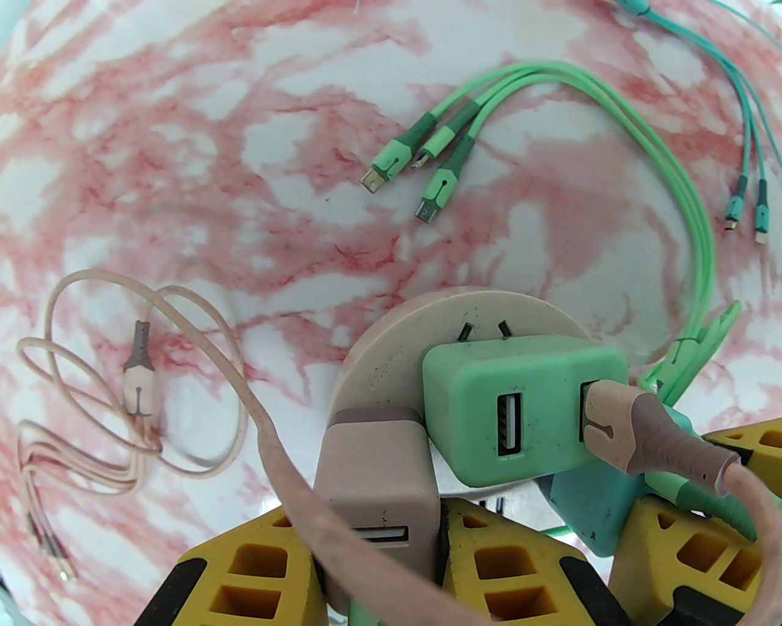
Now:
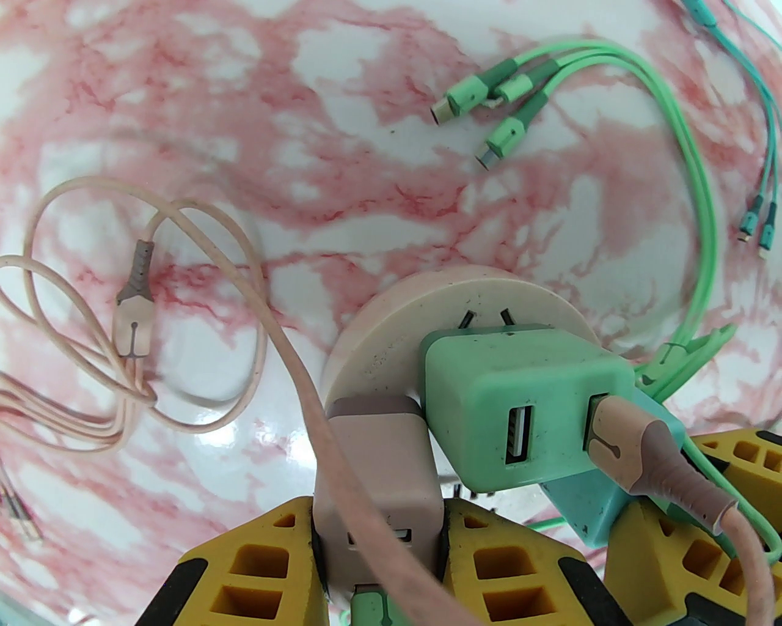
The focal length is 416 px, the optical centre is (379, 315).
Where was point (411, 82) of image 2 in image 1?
[339, 153]
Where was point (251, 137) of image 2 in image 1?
[216, 222]
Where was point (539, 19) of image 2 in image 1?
[454, 62]
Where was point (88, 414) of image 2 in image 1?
[111, 462]
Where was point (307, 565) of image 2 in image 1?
on the gripper
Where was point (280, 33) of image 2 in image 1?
[230, 131]
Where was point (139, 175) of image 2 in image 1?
[137, 261]
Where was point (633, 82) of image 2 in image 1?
[565, 95]
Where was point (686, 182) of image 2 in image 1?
[647, 182]
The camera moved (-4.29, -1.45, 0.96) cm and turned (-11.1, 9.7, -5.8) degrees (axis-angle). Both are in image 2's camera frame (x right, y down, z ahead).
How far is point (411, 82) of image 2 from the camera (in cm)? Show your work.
Same point in image 1: (339, 153)
Lens distortion: too large to triangulate
Depth ≈ 12.3 cm
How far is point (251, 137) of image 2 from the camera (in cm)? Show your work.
Same point in image 1: (216, 222)
Lens distortion: too large to triangulate
Depth ≈ 12.3 cm
